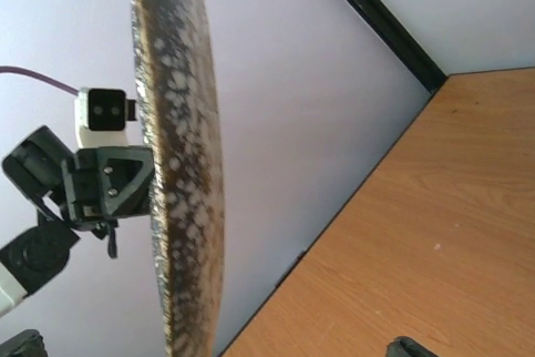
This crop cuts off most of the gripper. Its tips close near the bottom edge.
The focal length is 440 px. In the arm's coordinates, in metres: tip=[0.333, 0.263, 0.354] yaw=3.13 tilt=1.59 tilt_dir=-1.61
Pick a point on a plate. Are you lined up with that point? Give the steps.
Plate: pixel (178, 181)
Going straight down, the gripper lands: below the image
Offset right in the image ~ 0.011 m
Offset up in the image ~ 0.035 m
Image right, in the arm's axes = (cos(yaw), sin(yaw)) = (cos(3.13), sin(3.13)) = (-1.000, 0.012)
Image up, in the arm's axes = (-sin(yaw), cos(yaw)) = (-0.012, -1.000)
Move = offset right * image right + offset up * image up = 0.011 * (-1.000, 0.012) + 0.035 * (-0.012, -1.000) = (-0.011, -0.035) m
Target = tip + move = (0.333, 0.263) + (-0.011, -0.035) = (0.322, 0.228) m
Distance to move = sqrt((-0.011)**2 + (-0.035)**2) = 0.037 m
Lined up (within 0.02 m)? 0.037 >= 0.02, so no
